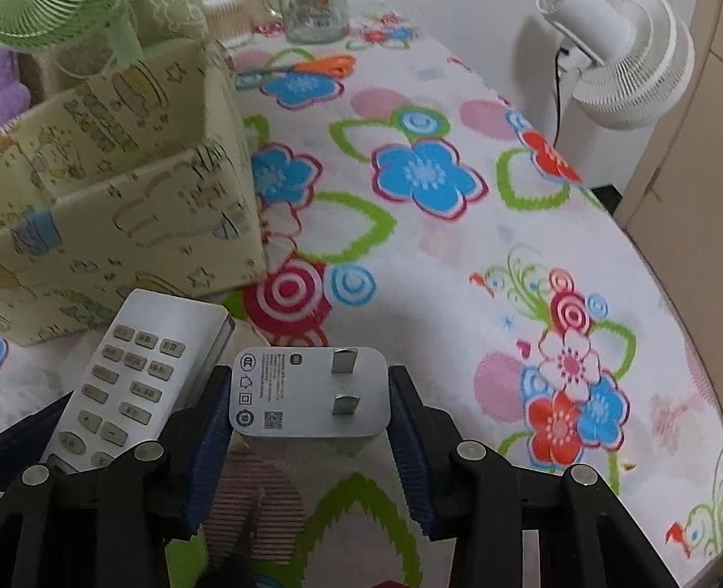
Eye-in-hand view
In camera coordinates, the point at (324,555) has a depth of 15.0 centimeters.
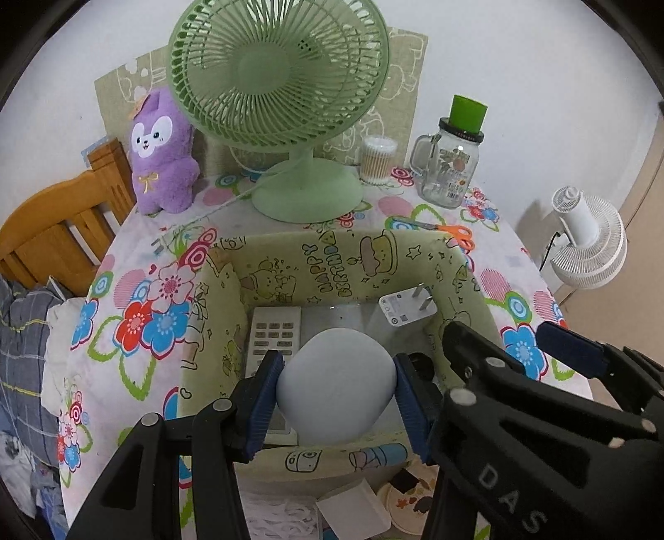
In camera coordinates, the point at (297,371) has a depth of 10.4 centimeters.
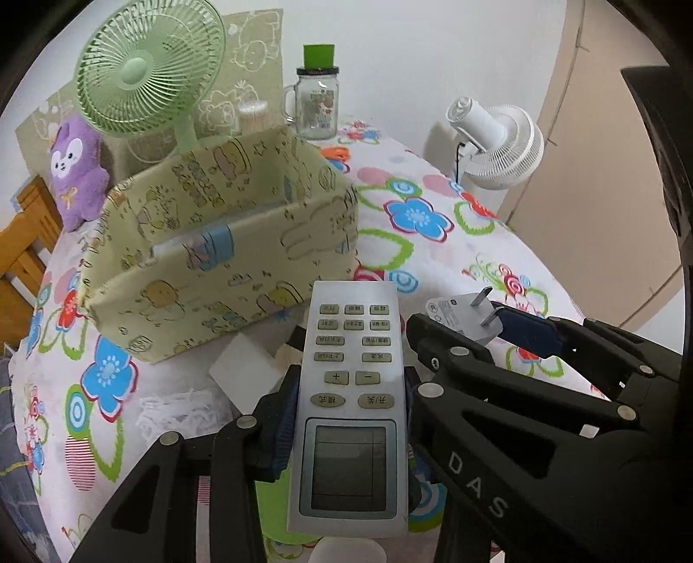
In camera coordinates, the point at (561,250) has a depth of 91.2 centimeters.
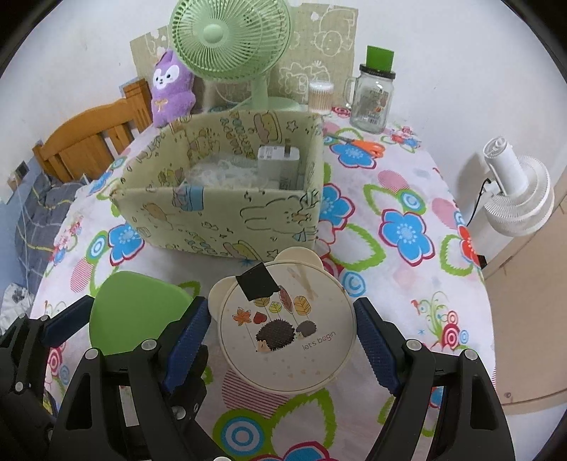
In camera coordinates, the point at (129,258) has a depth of 23.7 centimeters.
